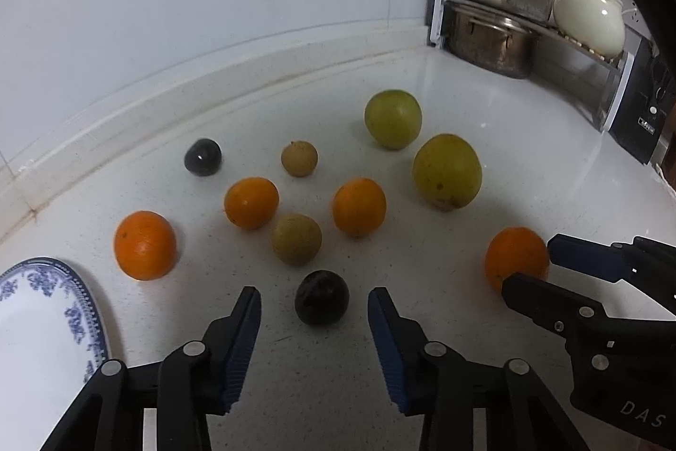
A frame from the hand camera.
If this photo were rotated 90 degrees clockwise, would the dark round fruit at <321, 303> be above or below the orange at <144, 237>?
below

Suppose someone rolled the dark round fruit at <321, 303> directly at the orange at <144, 237>. Would it head toward the right or left of the photo?
left

